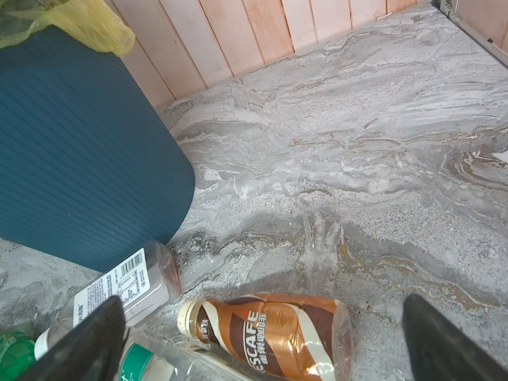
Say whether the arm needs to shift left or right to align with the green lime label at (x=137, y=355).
left

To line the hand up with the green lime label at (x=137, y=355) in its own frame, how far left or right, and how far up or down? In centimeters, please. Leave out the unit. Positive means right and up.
-11.1, -18.4

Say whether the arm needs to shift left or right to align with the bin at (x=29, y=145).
left

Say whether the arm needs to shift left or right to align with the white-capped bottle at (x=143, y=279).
left

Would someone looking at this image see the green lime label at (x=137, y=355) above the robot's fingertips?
no

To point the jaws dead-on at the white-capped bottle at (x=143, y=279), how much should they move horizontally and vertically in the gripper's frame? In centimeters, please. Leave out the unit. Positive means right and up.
-12.6, -16.9

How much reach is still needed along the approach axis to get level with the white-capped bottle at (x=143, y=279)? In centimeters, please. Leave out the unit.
15.4

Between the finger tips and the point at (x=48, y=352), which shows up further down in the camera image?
the point at (x=48, y=352)

